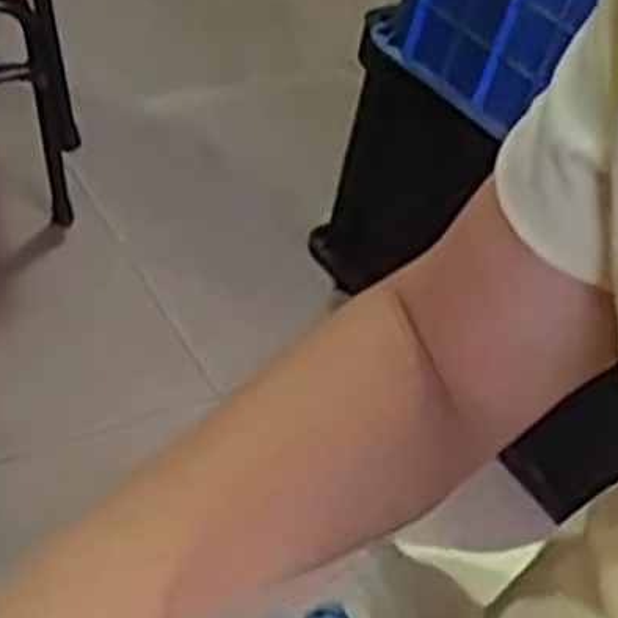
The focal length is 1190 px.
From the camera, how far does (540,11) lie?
1.031m

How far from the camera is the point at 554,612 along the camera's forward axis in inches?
16.12

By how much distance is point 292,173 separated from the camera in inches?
59.77

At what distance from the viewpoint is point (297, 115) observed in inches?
62.22

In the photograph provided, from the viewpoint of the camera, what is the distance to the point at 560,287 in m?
0.366

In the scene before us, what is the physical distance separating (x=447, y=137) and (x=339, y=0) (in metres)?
0.486

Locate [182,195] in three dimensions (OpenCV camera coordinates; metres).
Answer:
(-0.152, -0.137, 1.431)

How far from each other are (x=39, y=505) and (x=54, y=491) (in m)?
0.020

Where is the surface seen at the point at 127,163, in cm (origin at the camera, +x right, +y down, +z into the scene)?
(-21.7, -17.4, 141.7)

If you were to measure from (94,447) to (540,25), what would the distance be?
1.834 feet

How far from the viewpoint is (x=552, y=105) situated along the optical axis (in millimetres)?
346

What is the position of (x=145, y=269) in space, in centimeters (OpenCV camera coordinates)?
(-18.5, -4.5, 134.3)

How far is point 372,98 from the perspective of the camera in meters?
1.268

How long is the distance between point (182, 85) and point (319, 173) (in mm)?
233

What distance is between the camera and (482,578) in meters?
0.490

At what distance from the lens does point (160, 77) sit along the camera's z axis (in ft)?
5.222

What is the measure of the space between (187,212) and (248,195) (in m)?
0.091
